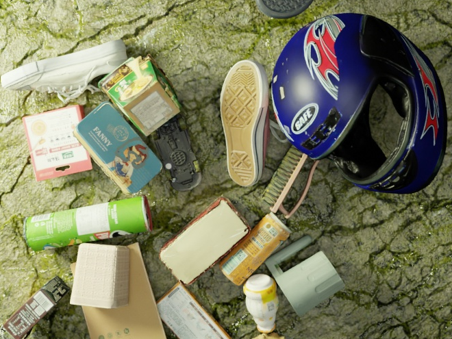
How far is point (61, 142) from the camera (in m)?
1.19
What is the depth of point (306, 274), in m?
1.14
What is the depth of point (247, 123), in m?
1.12
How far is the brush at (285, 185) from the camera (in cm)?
117.7
